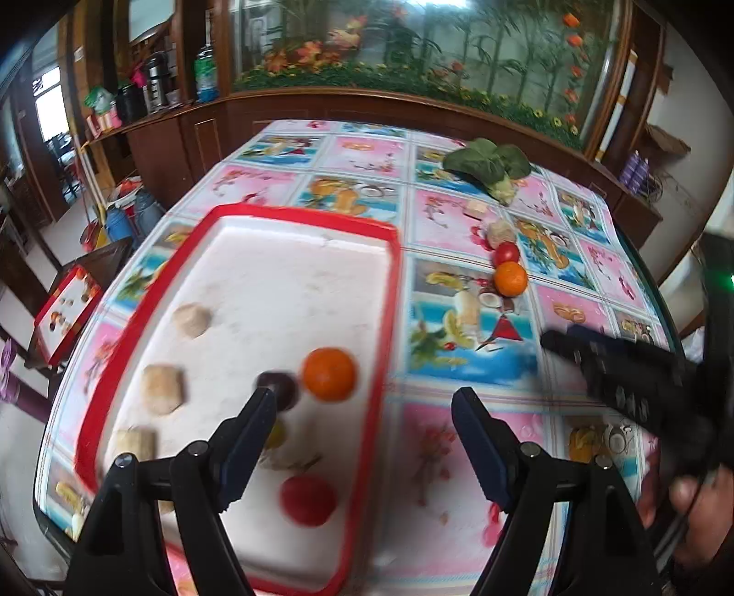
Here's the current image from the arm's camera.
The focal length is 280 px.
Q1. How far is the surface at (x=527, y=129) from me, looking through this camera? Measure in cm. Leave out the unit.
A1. 88.5

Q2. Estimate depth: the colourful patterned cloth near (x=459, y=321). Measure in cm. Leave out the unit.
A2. 23.2

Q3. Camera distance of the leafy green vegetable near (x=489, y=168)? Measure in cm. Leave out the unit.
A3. 34.3

